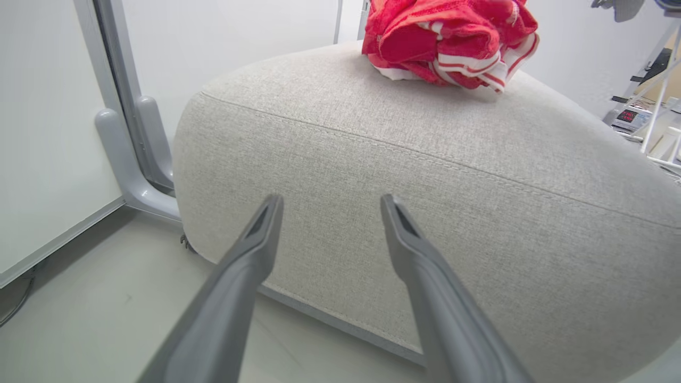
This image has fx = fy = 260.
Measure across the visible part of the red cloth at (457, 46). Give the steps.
True span ≈ 17.0 cm
Edges: (363, 46), (537, 46)
Apparent span = 537 - 363 = 174 px
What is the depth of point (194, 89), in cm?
57.7
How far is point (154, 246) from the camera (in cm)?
49.2
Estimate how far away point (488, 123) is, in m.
0.233
